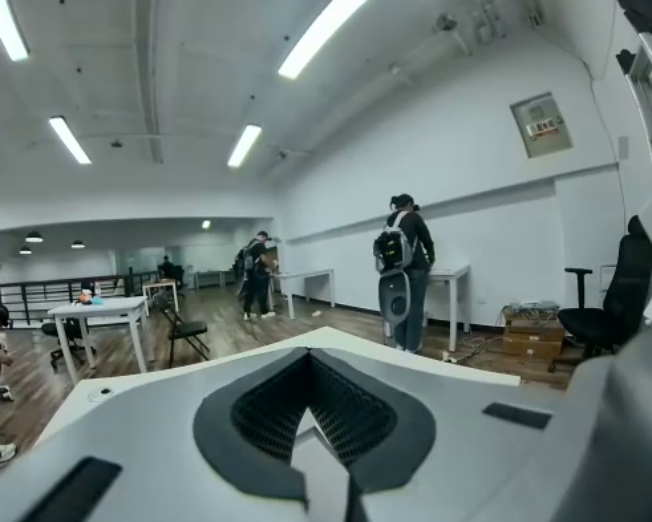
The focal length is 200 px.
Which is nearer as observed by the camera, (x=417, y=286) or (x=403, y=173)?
(x=417, y=286)

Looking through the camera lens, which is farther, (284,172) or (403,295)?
(284,172)

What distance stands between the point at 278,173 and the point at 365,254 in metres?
3.15

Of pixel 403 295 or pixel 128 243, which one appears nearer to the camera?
pixel 403 295

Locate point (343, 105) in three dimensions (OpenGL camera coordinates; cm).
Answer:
(29.5, 230.4, -250.5)

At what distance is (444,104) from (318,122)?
6.538ft

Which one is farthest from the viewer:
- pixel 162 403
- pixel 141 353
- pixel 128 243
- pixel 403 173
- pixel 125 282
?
pixel 128 243

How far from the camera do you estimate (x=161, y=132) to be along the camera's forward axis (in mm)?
2476

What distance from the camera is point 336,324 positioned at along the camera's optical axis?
3.01 m

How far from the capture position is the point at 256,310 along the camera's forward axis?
4.03m

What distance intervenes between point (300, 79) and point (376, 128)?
1296mm

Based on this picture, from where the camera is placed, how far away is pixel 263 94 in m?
2.33

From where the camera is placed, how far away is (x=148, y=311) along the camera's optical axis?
3.73 metres

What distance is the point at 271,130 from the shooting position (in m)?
3.25

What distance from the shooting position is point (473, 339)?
1.88 m

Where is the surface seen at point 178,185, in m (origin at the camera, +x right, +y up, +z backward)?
(-3.222, 1.647, -3.550)

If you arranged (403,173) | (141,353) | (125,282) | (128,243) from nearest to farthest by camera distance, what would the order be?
1. (141,353)
2. (403,173)
3. (125,282)
4. (128,243)

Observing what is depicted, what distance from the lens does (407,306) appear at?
168.2 centimetres

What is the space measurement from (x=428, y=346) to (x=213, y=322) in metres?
3.46

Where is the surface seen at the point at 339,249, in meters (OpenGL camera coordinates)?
(0.248, 0.221, -3.703)

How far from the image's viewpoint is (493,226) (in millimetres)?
1808

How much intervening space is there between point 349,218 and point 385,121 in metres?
1.60

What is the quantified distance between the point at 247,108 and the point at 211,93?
625mm
